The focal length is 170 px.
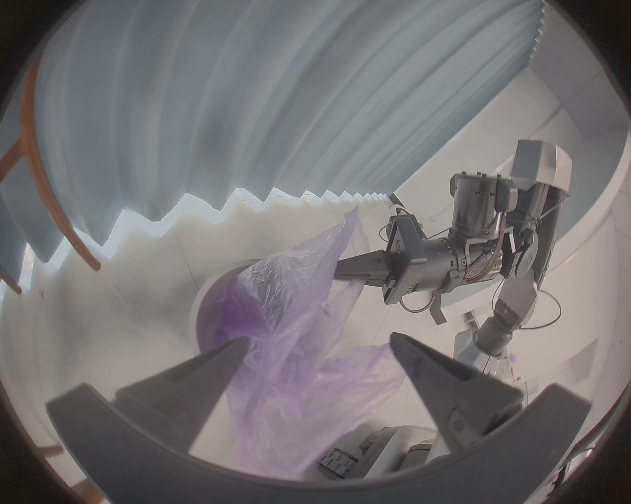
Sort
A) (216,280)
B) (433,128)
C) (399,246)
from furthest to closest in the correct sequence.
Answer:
(433,128) > (216,280) > (399,246)

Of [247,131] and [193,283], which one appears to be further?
[193,283]

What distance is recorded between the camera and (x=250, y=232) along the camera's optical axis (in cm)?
58.0

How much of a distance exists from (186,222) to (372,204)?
1.300 m

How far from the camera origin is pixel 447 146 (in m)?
1.254

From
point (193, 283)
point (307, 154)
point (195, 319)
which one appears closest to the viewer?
point (195, 319)

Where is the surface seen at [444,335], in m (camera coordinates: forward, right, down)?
(1.049, 1.008, 0.651)

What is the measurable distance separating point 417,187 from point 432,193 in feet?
0.593

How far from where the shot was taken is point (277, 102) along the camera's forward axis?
1.200 feet

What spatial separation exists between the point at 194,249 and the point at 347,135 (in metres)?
0.652

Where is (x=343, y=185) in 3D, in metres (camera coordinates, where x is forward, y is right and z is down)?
(1.007, 0.176, -0.414)

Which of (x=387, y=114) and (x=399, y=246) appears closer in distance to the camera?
(x=399, y=246)

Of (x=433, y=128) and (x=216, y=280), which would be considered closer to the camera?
(x=216, y=280)

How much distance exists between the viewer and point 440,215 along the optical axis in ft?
5.102

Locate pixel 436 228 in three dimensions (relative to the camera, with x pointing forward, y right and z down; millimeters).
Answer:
(1628, 1342, -258)

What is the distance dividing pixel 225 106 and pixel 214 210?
0.354m

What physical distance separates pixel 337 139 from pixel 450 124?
1171 millimetres

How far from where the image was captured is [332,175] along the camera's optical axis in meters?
0.819

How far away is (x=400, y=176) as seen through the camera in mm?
1385

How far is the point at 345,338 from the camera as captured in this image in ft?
1.905

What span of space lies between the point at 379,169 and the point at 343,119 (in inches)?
24.66

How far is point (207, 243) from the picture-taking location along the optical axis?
466mm

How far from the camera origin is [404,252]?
13.7cm
